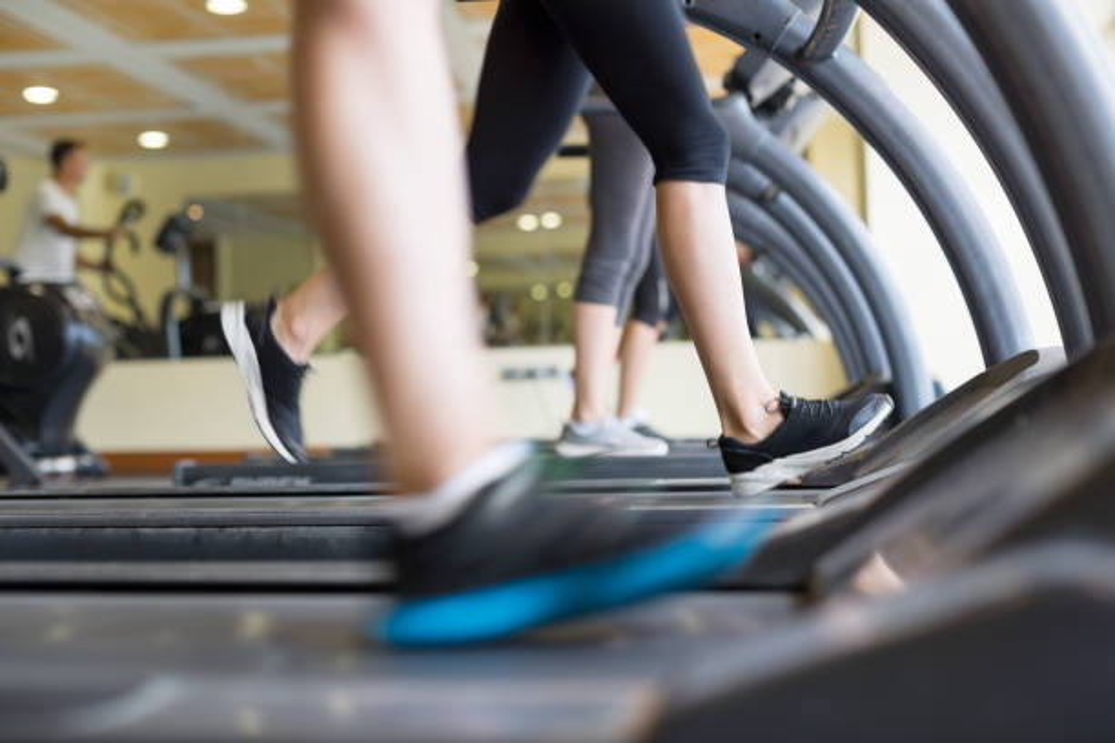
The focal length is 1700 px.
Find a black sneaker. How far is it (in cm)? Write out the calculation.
Location: (547, 559)
Edges: (398, 585), (773, 527)
Span in the image = √((773 − 398)² + (585 − 527)²) = 379 px
Physical span ≈ 25.7 cm
Distance from the camera = focal length × physical span ÷ span in the image = 1700 × 25.7 ÷ 379 = 115.3 cm
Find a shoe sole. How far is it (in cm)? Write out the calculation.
Location: (572, 590)
Edges: (372, 634), (777, 525)
Span in the image = √((777 − 372)² + (634 − 525)²) = 419 px
Physical span ≈ 28.3 cm
Distance from the camera = focal length × physical span ÷ span in the image = 1700 × 28.3 ÷ 419 = 114.8 cm
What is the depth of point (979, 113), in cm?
164.3
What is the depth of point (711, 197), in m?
1.576
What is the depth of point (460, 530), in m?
1.152
